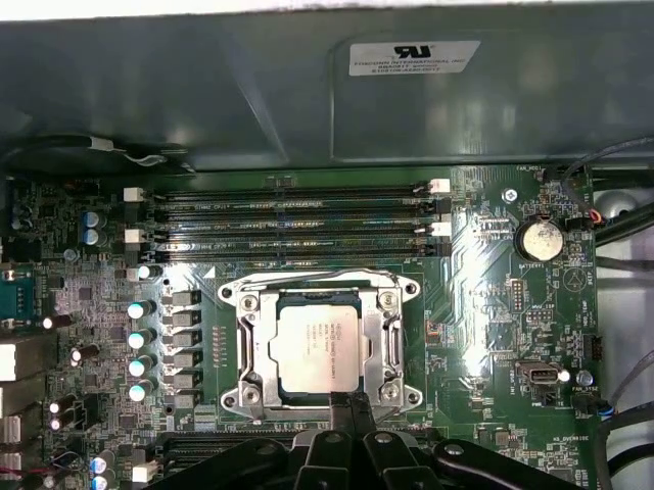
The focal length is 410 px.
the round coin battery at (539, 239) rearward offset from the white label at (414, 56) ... 0.102 meters
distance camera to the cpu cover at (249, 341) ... 0.203 meters
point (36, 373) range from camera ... 0.200 meters
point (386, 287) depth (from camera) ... 0.204 meters
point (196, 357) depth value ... 0.206 meters
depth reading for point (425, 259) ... 0.207 meters
